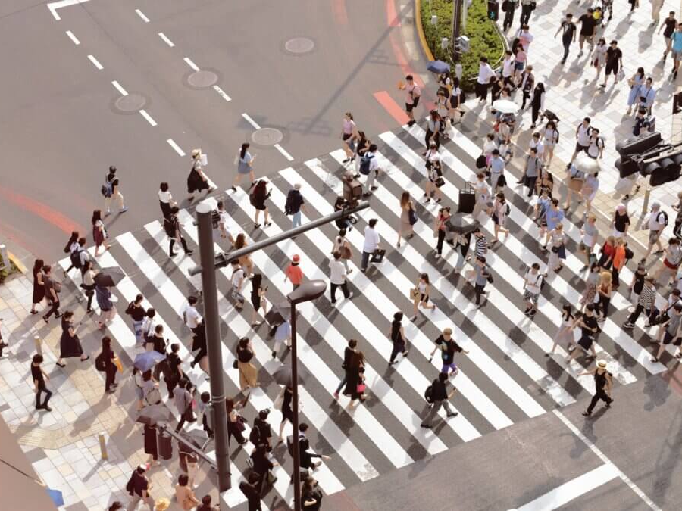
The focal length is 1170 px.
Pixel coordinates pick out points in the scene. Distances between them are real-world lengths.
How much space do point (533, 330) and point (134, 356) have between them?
8.74 metres

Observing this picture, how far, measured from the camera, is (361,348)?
83.6 ft

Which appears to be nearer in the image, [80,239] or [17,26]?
[80,239]

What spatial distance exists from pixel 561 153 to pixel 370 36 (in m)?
7.50

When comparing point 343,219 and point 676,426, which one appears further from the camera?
point 676,426

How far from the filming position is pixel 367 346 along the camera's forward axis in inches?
1006

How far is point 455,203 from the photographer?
29274mm

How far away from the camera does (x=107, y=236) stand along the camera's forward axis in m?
28.3

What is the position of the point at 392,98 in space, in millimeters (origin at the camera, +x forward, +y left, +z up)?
(32677, -1421, 4360)

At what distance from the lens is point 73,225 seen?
28.7 metres

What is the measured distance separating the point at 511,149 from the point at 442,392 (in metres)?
9.47

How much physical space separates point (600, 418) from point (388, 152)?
10.1 metres

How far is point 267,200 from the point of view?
96.4 feet

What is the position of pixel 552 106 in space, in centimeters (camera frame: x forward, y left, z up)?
(3283, -590, 416)

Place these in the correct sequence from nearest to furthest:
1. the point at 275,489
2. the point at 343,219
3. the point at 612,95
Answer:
the point at 343,219 → the point at 275,489 → the point at 612,95

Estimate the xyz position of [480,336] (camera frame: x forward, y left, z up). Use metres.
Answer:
(25.78, -3.06, -1.78)

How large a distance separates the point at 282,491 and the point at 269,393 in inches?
101

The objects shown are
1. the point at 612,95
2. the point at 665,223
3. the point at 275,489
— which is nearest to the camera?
the point at 275,489

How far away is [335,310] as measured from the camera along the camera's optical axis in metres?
26.5

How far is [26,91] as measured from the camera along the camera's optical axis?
32.7 m

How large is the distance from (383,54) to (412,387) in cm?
1310

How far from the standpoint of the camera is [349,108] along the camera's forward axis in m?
32.3

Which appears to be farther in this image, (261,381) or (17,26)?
(17,26)
